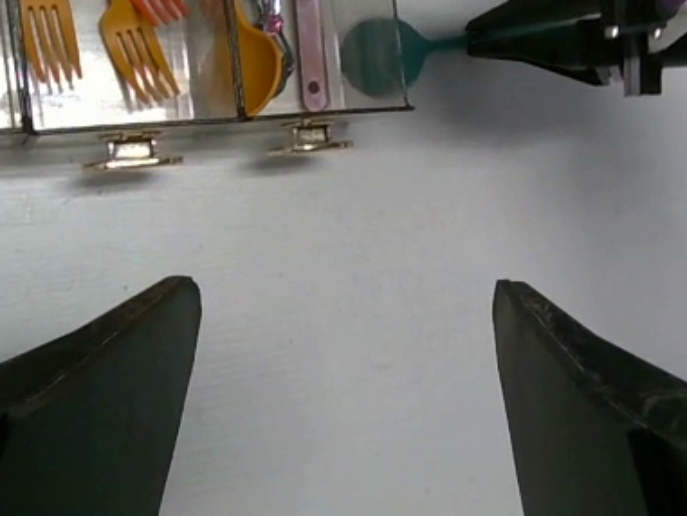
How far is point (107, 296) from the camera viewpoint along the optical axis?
0.325 metres

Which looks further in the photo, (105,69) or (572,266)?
(572,266)

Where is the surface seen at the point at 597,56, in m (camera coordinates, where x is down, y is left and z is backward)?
(-0.088, -0.112, -0.302)

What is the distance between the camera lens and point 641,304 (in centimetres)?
47.8

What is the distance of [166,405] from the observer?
5.21 inches

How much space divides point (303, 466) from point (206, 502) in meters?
0.052

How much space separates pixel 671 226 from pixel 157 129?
0.372 meters

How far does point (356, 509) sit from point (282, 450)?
5.7 centimetres

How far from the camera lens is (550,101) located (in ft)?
1.423

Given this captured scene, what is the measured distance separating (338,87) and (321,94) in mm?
10

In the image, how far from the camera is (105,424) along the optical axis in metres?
0.103

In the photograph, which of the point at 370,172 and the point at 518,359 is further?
the point at 370,172

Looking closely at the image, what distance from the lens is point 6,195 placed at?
304 mm

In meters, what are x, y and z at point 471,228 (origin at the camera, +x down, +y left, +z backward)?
(-0.018, -0.075, -0.412)

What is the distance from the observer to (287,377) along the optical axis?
366mm

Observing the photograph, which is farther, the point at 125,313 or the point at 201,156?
the point at 201,156

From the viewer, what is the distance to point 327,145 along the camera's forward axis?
32.1 centimetres
